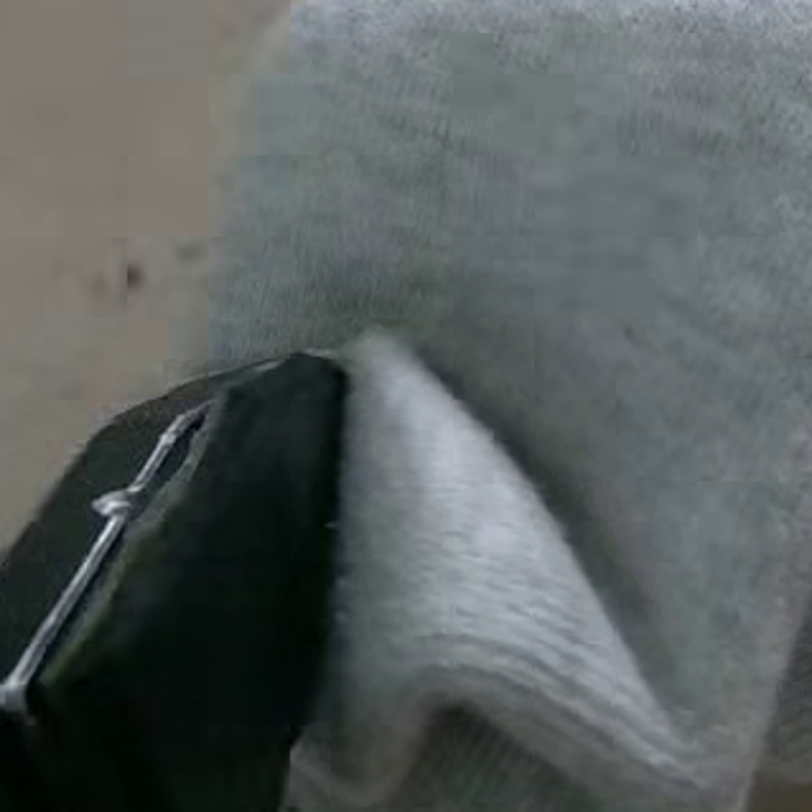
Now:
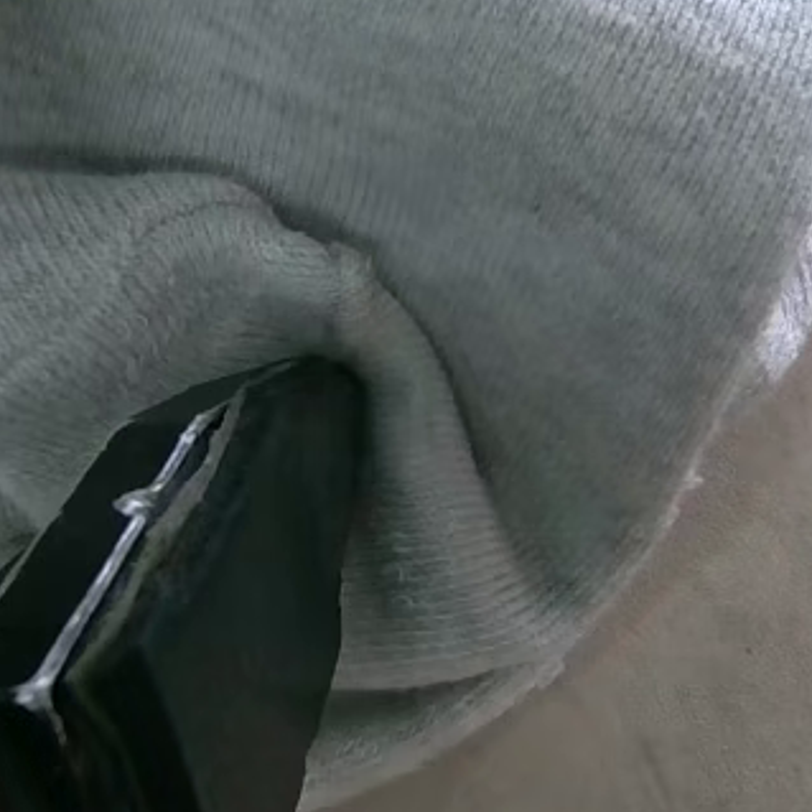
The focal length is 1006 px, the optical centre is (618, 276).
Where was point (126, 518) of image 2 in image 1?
on the gripper
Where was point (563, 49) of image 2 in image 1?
moved
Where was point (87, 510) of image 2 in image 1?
on the gripper
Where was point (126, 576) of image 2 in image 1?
on the gripper
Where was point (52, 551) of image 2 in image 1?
on the gripper
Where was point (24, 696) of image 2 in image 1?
on the gripper
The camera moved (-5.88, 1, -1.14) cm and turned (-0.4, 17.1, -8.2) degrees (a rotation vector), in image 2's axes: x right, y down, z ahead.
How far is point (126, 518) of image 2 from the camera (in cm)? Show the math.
Match in image 1: it moves with the camera, so can't triangulate
Estimated depth ≈ 6.6 cm
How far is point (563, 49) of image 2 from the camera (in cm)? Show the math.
Match in image 1: it moved, so can't triangulate
Estimated depth ≈ 8.7 cm
